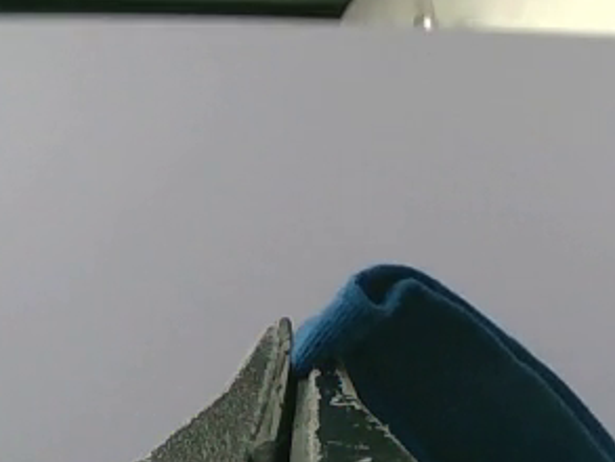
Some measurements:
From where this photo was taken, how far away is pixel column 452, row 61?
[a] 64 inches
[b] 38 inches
[b] 38 inches
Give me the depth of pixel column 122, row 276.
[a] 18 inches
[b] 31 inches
[b] 31 inches
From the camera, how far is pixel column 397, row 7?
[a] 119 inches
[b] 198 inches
[a] 119 inches
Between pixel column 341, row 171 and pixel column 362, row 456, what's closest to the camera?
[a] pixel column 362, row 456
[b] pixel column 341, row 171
[a] pixel column 362, row 456
